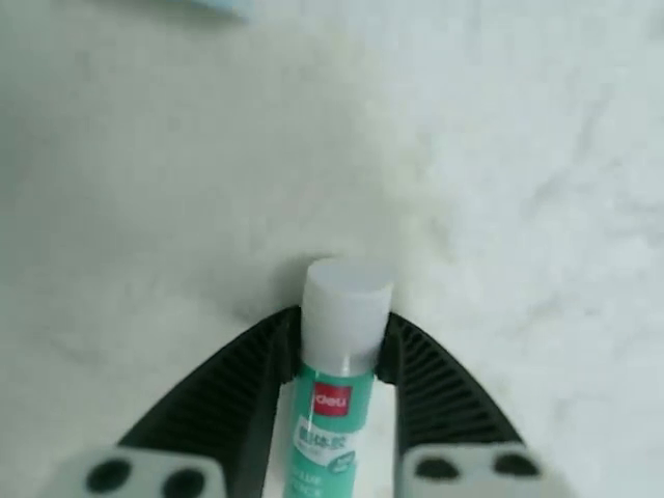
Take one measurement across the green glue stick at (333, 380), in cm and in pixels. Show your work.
True size ≈ 1.9 cm
Opposite edges: (298, 375), (371, 386)
Apparent size = √((371 − 298)² + (386 − 375)²) = 74 px
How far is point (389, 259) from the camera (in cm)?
13.5
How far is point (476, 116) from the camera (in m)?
0.119
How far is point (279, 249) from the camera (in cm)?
13.2
